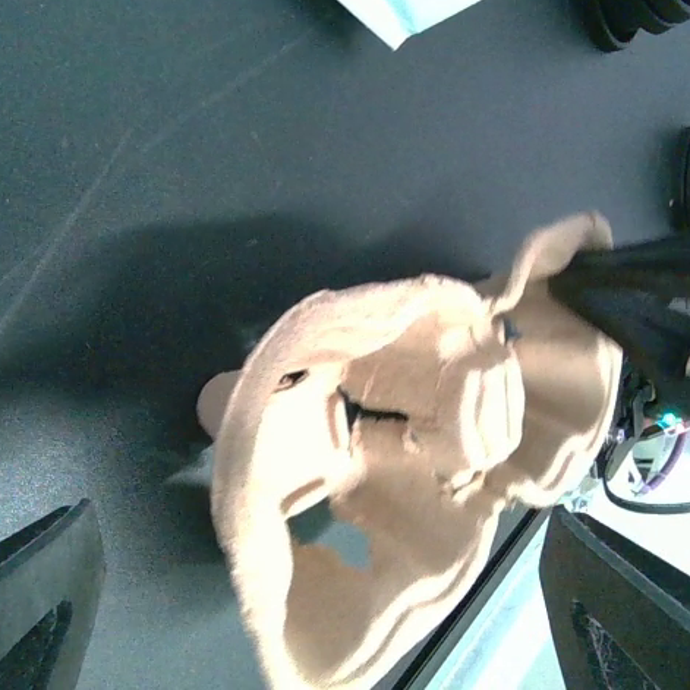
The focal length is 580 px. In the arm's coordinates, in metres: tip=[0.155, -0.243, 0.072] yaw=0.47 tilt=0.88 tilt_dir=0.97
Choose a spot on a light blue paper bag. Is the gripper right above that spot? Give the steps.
Light blue paper bag: at (394, 12)
Spot straight below the gripper: (230, 503)
Error right in the picture ~ 0.075 m
Error up in the picture ~ 0.126 m
Picture right, in the arm's axes = (cos(yaw), sin(yaw)) = (cos(0.47), sin(0.47)) = (0.892, 0.453)
Picture up, in the arm's axes = (-sin(yaw), cos(yaw)) = (-0.453, 0.892)
Move = error right * picture right + error up * picture up = 0.075 * (0.892, 0.453) + 0.126 * (-0.453, 0.892) = (0.010, 0.146) m
Target = tip + move = (0.155, -0.243) + (0.010, 0.146) = (0.165, -0.097) m
Distance to move = sqrt(0.010**2 + 0.146**2) = 0.146 m
Lined up (within 0.02 m)? 0.146 >= 0.02, so no
